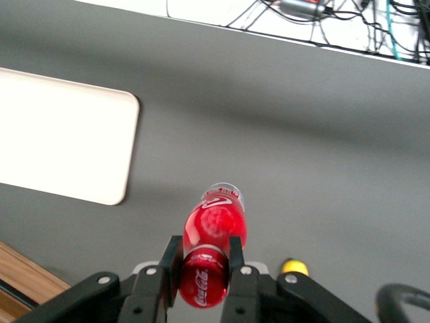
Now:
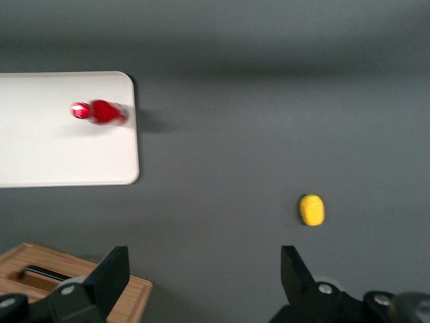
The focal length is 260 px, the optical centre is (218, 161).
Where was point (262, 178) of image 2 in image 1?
[248, 231]
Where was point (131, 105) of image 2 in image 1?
[132, 127]
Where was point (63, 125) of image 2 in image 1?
[61, 132]
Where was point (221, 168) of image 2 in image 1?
hidden
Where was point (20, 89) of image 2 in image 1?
[29, 88]
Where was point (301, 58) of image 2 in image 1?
[314, 117]
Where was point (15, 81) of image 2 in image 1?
[27, 79]
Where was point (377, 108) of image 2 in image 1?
[384, 184]
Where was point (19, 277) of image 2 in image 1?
out of view
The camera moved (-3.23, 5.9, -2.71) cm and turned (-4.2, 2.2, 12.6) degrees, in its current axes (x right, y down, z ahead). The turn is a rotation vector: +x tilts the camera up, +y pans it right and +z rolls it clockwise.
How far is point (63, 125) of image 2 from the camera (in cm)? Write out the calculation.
Same point in image 1: (61, 132)
Lens distortion: small
Corrected for the turn = (61, 132) rotated by (4.2, -2.2, -12.6) degrees = (41, 149)
Parallax in y = 149 - 125 = 24 px
Pixels from centre = 149 - 161 = -12 px
Depth = (focal length * move down - pixels from centre * move ahead) / parallax = (260 * 5.9 - (-12) * (-2.71)) / 24 = (1534 - 32.52) / 24 = 1501.48 / 24 = 62.6 cm
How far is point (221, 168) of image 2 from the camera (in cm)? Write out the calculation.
Same point in image 1: hidden, so can't triangulate
Estimated depth: about 64.1 cm
